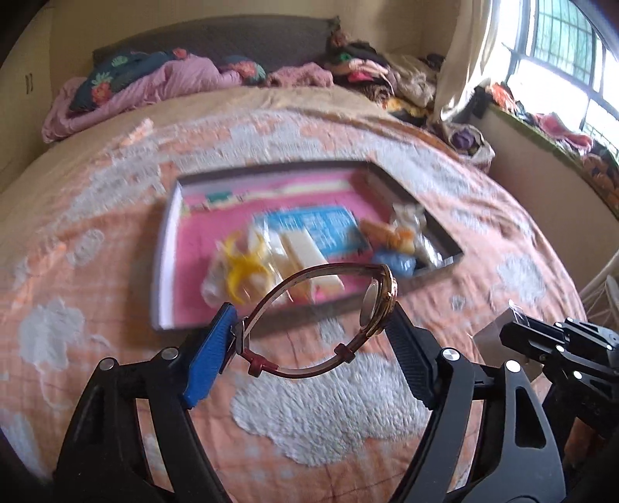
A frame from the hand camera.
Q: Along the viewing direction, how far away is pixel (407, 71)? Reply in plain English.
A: 127.2 centimetres.
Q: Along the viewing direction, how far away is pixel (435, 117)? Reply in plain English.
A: 134.7 centimetres.
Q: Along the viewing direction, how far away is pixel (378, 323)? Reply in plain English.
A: 10.0 centimetres.
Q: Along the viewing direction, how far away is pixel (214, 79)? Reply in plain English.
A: 103.8 centimetres.
